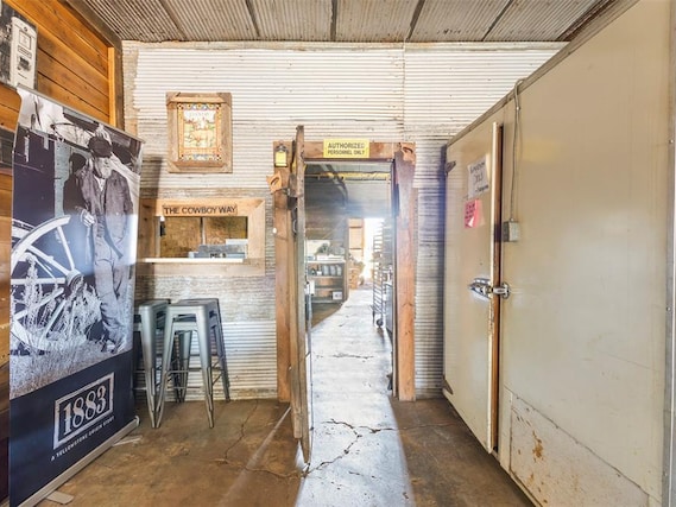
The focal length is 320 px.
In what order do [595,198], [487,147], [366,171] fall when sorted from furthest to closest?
1. [366,171]
2. [487,147]
3. [595,198]

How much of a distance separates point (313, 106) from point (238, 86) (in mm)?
618

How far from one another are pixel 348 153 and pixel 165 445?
2378 millimetres

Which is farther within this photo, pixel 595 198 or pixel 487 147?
pixel 487 147

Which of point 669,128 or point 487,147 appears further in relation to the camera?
point 487,147

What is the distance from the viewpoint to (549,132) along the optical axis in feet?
4.54

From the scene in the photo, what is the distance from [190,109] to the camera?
2447 mm

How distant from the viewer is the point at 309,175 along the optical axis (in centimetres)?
534

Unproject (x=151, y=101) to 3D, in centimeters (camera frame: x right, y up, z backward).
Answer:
(-149, 121, -245)

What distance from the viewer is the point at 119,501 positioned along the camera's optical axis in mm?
1529

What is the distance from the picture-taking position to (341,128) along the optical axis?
2.57 m

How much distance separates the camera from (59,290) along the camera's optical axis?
5.20 ft

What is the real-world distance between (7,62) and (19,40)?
0.57 ft

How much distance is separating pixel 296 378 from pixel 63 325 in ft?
4.24

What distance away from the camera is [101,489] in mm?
1595

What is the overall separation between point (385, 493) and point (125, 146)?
2564 mm

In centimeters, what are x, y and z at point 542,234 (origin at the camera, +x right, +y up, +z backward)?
(89, 8, -143)

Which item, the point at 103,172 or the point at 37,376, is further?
the point at 103,172

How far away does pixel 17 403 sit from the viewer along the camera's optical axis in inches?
55.1

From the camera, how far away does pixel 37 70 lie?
1.76 meters

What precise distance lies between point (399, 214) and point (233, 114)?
1546 millimetres

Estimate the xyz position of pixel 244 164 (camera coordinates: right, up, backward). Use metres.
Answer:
(-0.76, 0.72, -2.52)

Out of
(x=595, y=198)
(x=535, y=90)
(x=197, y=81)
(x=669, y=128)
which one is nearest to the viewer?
(x=669, y=128)
